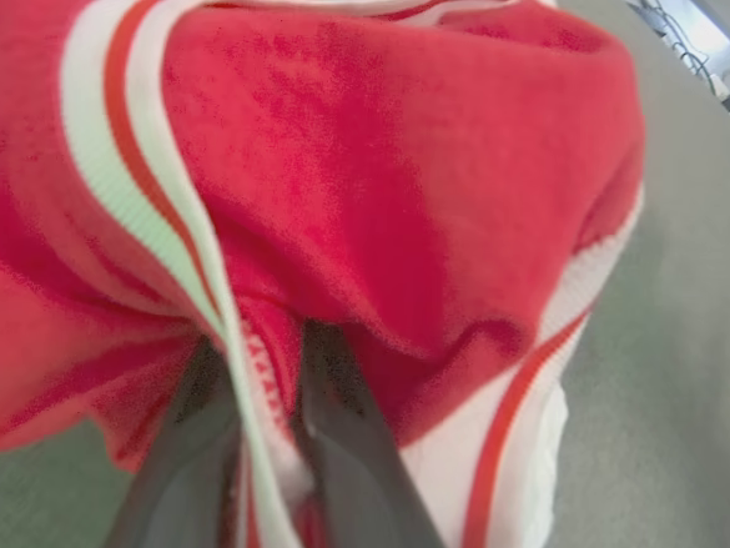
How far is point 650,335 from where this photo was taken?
34.4 centimetres

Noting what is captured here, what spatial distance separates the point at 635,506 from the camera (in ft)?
0.94

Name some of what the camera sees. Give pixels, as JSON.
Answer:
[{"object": "garment", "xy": [360, 157]}]

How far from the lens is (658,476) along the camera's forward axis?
11.97 inches

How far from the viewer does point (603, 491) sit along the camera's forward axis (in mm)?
278

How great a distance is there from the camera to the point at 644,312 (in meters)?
0.35

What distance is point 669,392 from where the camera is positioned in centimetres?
33.5

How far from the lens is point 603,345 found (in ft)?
1.04
